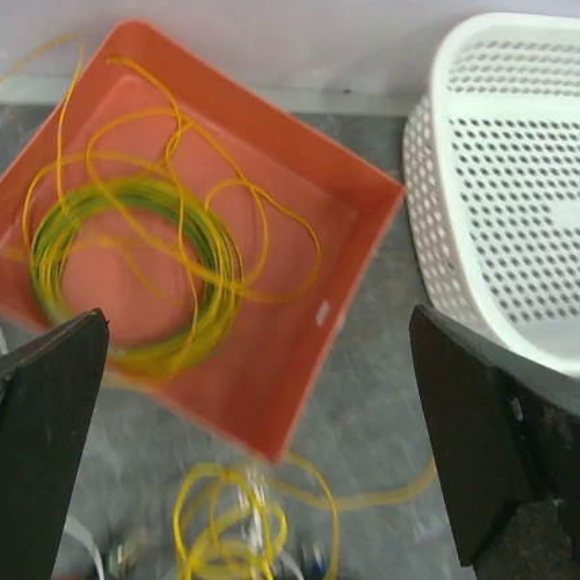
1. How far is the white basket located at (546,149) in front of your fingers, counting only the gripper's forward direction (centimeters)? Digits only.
27.8
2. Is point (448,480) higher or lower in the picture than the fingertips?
Lower
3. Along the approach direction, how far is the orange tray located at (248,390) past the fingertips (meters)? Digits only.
0.069
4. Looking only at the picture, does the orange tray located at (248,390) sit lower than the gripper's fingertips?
Yes
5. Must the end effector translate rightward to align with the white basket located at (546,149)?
Yes
